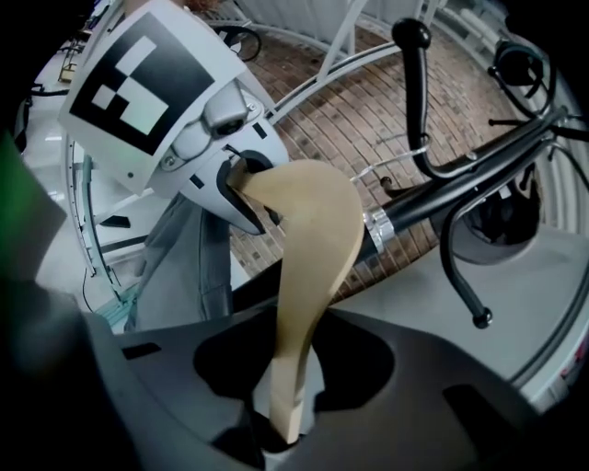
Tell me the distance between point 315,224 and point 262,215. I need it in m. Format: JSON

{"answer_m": 0.597}

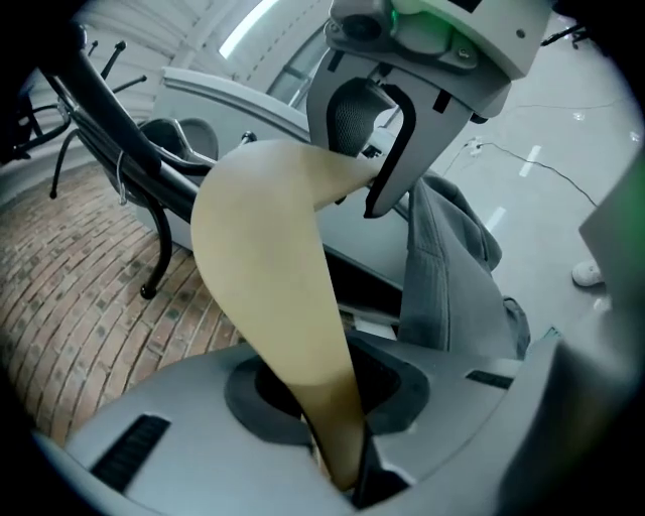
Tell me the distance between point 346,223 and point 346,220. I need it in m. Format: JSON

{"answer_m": 0.009}

